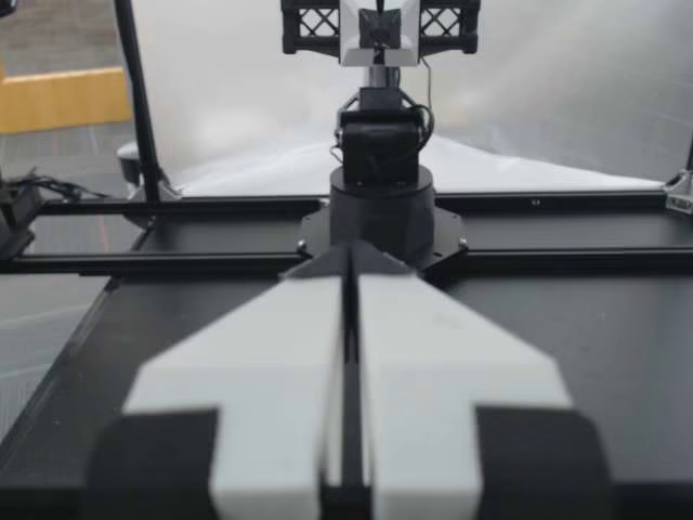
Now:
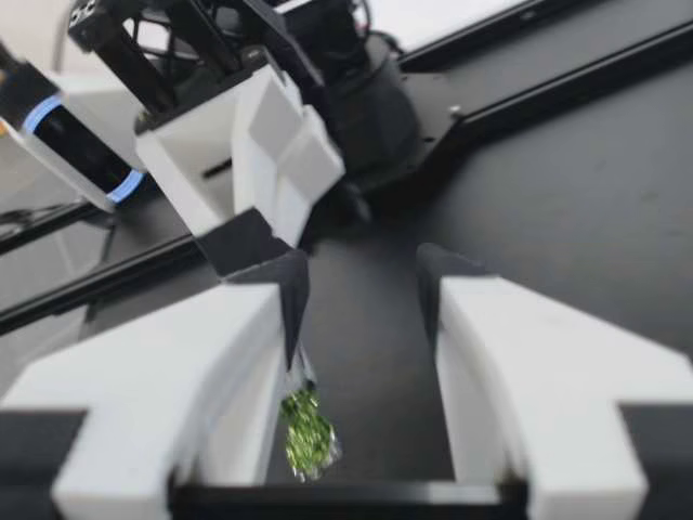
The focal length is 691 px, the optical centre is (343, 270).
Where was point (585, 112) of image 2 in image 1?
[558, 280]
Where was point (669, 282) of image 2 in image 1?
[585, 404]
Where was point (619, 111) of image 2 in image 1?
[584, 288]
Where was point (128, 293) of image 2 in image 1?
[152, 279]
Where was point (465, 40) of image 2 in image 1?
[483, 201]
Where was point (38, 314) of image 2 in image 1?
[66, 269]
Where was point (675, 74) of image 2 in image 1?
[631, 278]
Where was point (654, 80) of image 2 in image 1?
[615, 277]
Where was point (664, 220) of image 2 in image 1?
[593, 366]
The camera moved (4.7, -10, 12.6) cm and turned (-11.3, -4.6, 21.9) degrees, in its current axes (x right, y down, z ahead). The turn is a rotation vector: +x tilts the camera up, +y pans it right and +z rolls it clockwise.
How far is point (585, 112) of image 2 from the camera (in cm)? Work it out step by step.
In image 1: (558, 280)
Lens distortion: small
Without the rotation = (558, 280) rotated by (11.3, 4.6, -21.9) degrees = (587, 46)
Disparity in y = 46 - 112 = -66 px
Pixels from centre = 46 - 270 = -224 px
Depth = (focal length * move down - pixels from centre * move ahead) / disparity = (691 * (-10) - (-224) * 12.6) / (-66) = (-6910 - (-2822.4)) / (-66) = -4087.6 / (-66) = 61.9 cm
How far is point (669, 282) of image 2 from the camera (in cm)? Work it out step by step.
In image 1: (585, 404)
Lens distortion: small
Without the rotation = (585, 404) rotated by (11.3, 4.6, -21.9) degrees = (654, 159)
Disparity in y = 159 - 282 = -123 px
Pixels from centre = 159 - 270 = -111 px
Depth = (focal length * move down - pixels from centre * move ahead) / disparity = (691 * (-10) - (-111) * 12.6) / (-123) = (-6910 - (-1398.6)) / (-123) = -5511.4 / (-123) = 44.8 cm
